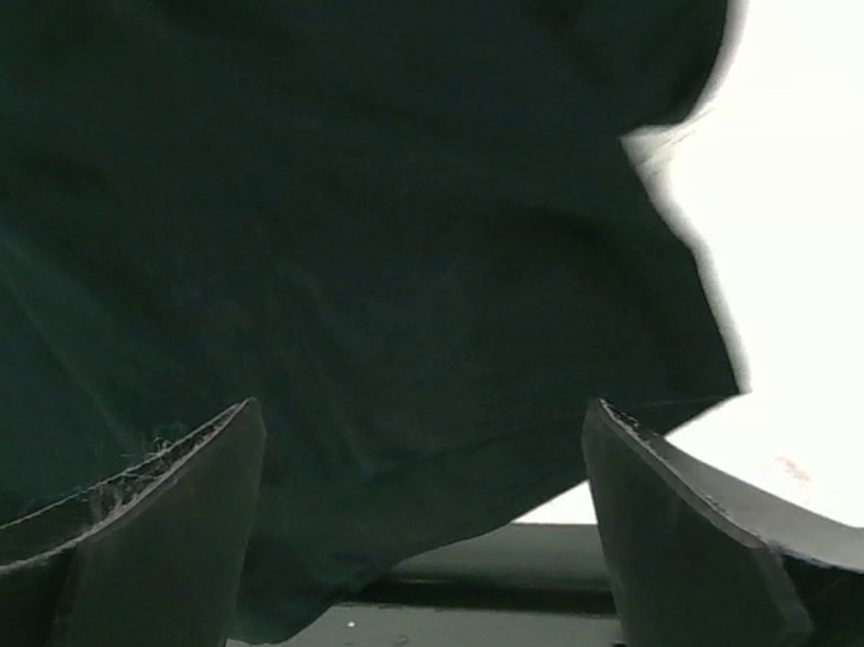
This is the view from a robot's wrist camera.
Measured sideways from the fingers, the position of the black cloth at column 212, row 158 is 8.0 centimeters left.
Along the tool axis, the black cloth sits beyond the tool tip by 13.5 centimeters.
